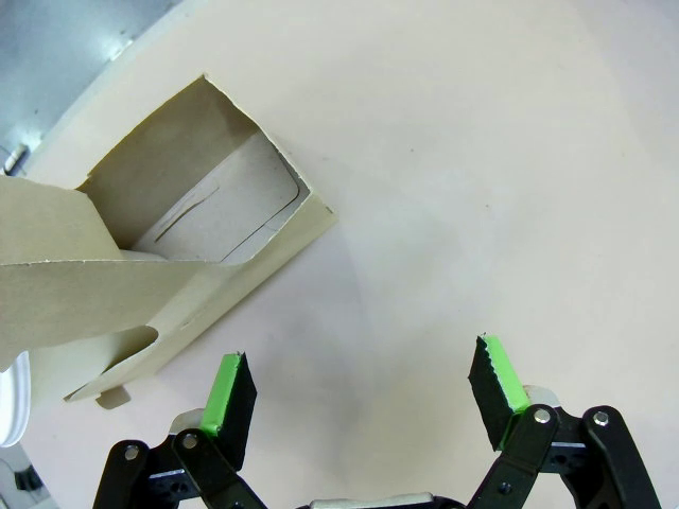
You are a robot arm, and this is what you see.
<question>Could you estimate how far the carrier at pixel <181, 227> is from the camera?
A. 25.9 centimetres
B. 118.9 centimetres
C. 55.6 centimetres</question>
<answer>A</answer>
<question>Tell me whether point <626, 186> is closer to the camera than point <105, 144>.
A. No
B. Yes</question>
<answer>B</answer>
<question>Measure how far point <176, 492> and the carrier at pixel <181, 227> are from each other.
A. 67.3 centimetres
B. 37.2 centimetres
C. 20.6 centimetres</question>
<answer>C</answer>
